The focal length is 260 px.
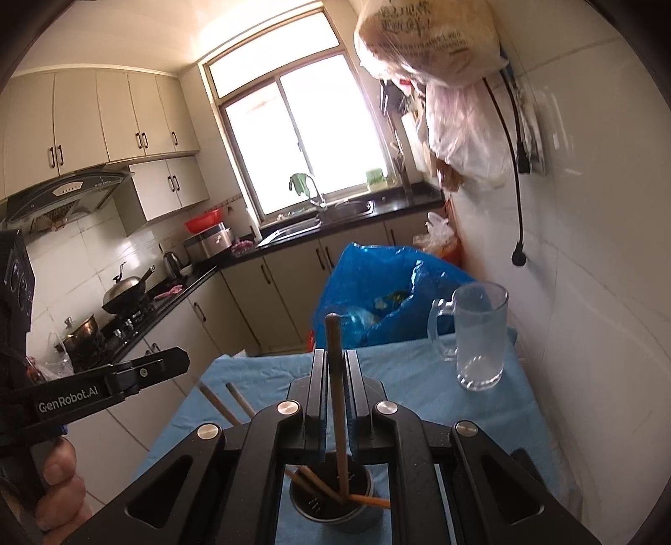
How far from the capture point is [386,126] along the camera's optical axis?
150.0cm

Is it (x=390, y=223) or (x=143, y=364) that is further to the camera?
(x=390, y=223)

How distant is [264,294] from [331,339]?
5.264ft

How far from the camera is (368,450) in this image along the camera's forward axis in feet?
0.217

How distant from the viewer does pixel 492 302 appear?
0.980ft

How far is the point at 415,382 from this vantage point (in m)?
0.394

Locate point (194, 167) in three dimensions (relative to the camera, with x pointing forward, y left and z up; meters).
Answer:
(1.797, 1.162, 1.053)

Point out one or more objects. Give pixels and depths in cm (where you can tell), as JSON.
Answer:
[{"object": "clear glass mug", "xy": [478, 335]}, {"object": "dark metal cup", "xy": [331, 503], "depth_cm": 20.4}]

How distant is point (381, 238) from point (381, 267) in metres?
0.664

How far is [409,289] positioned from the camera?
74.7 centimetres

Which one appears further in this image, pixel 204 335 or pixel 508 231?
pixel 204 335

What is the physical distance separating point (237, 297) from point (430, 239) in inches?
50.94

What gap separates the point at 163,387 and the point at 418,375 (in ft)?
3.918

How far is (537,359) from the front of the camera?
43.9cm

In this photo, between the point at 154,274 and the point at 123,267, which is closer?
the point at 123,267

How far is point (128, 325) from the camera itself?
101.2 centimetres

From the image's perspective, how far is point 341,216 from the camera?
1.432 metres

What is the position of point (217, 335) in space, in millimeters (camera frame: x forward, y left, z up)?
(1495, 713, -286)
